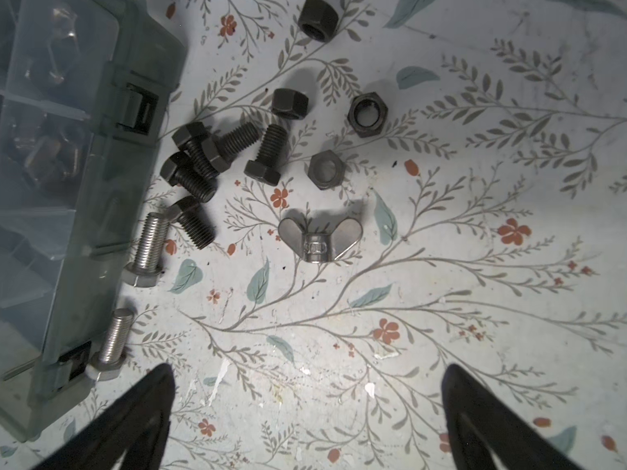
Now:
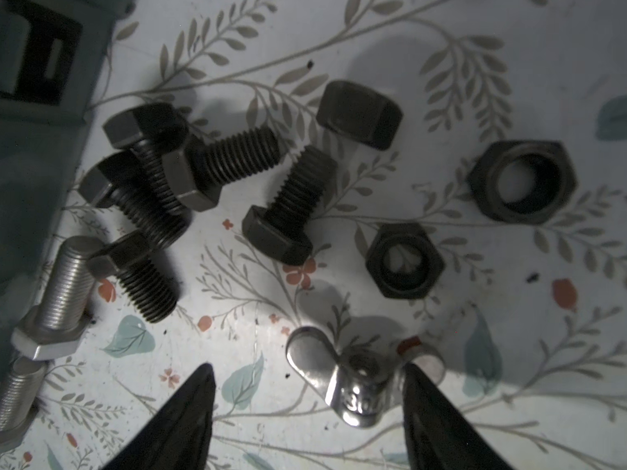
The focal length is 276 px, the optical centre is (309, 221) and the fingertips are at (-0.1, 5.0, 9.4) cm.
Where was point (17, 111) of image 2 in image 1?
[133, 138]
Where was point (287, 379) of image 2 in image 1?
[284, 270]
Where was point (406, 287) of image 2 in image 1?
[329, 181]
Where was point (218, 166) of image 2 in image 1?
[229, 144]
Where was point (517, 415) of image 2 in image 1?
[413, 247]
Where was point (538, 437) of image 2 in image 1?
[428, 258]
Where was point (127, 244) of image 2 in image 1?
[185, 200]
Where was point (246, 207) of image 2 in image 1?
[245, 163]
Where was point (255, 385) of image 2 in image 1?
[266, 282]
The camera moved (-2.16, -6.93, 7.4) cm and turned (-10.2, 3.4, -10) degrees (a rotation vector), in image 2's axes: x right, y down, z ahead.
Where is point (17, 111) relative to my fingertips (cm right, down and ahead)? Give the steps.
Same point in image 1: (133, 138)
Lens distortion: small
With the camera's turn undone = (133, 138) rotated by (10.2, -3.4, 10) degrees = (116, 40)
Parallax in x = 116 - 17 = 99 px
Pixels from centre = 116 - 309 = -193 px
Depth = (focal length * move right - pixels from centre * move ahead) / parallax = (276 * (-2.16) - (-193) * 7.4) / 99 = (-596.16 - (-1428.2)) / 99 = 832.04 / 99 = 8.4 cm
Right of the camera ~ -8.9 cm
Down from the camera ~ -3.2 cm
Offset = (right, down, depth) - fingertips = (-8.9, -3.2, 8.4) - (-0.1, 5.0, 9.4) = (-8.8, -8.2, -1.0) cm
Between the fingers? no
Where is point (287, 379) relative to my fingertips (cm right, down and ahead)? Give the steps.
Same point in image 1: (284, 270)
Lens distortion: small
With the camera's turn undone = (284, 270) rotated by (10.2, -3.4, 10) degrees = (264, 214)
Parallax in y = 214 - 379 = -165 px
Pixels from centre = 214 - 221 = -7 px
Depth = (focal length * move down - pixels from centre * move ahead) / parallax = (276 * (-6.93) - (-7) * 7.4) / (-165) = (-1912.68 - (-51.8)) / (-165) = -1860.88 / (-165) = 11.3 cm
Right of the camera ~ -0.9 cm
Down from the camera ~ 6.1 cm
Offset = (right, down, depth) - fingertips = (-0.9, 6.1, 11.3) - (-0.1, 5.0, 9.4) = (-0.8, 1.1, 1.9) cm
Between the fingers? maybe
